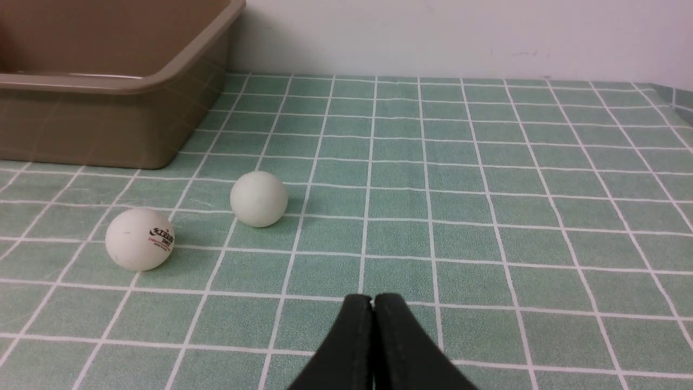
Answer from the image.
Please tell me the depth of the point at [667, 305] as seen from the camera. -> 304 mm.
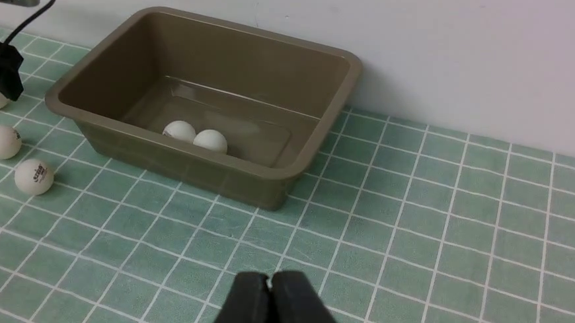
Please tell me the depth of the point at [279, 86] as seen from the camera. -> 759 mm.
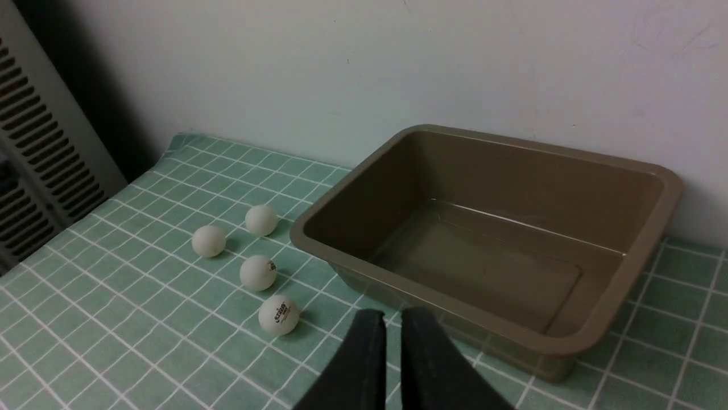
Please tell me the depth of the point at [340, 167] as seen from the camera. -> 764 mm.
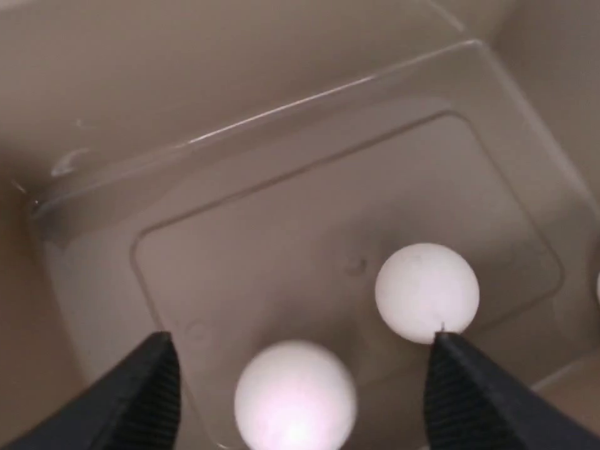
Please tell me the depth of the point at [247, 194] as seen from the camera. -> 267 mm.
